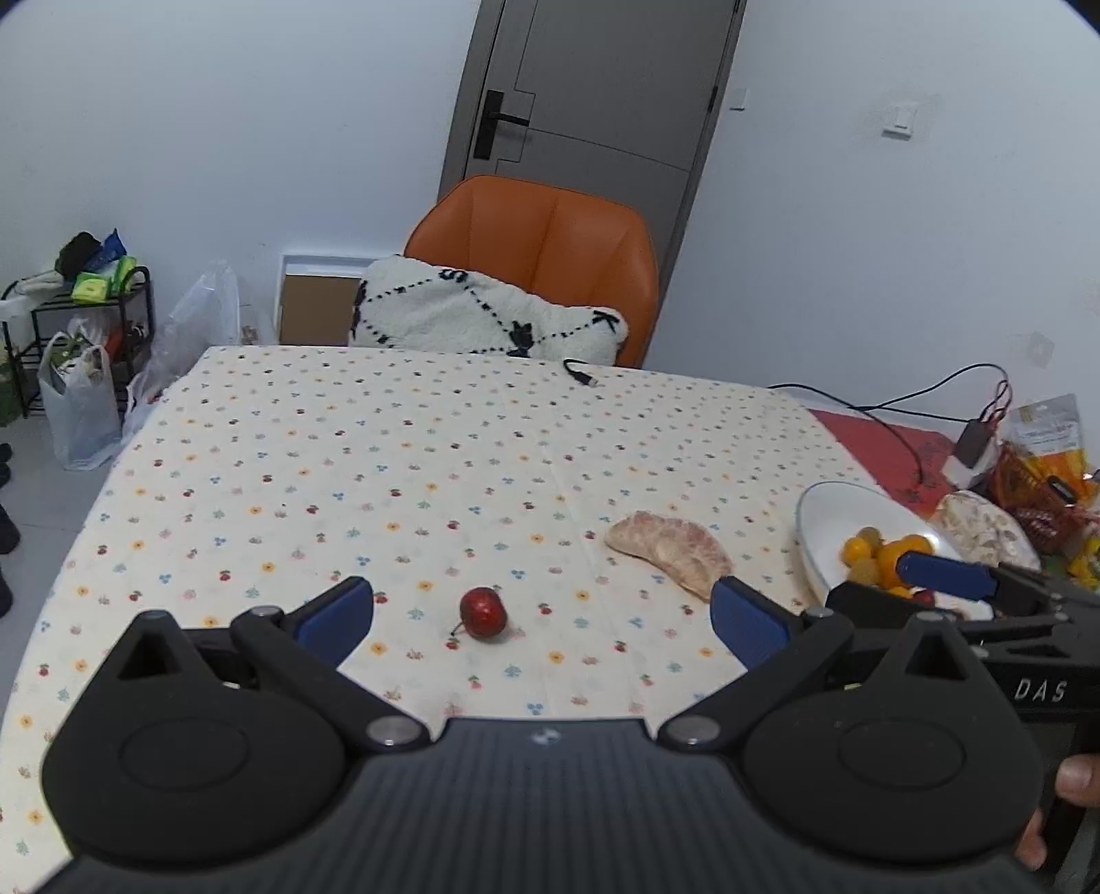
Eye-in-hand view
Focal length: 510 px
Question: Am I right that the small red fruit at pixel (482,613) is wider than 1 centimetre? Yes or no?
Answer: Yes.

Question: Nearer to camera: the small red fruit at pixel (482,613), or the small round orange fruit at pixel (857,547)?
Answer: small red fruit

